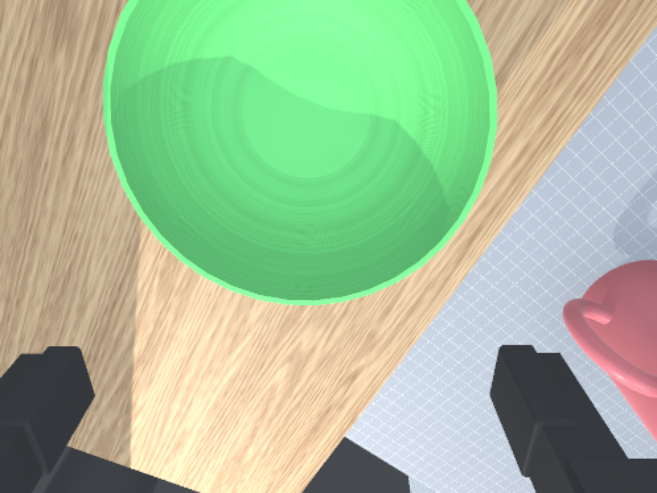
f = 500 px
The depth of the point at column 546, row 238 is 29.0 cm.
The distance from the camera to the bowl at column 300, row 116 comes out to 25.7 cm.
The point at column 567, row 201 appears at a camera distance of 28.0 cm.
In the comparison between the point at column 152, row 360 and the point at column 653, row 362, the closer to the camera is the point at column 653, row 362.
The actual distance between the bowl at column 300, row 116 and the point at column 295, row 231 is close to 6.0 cm.
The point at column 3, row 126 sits 26.6 cm from the camera.
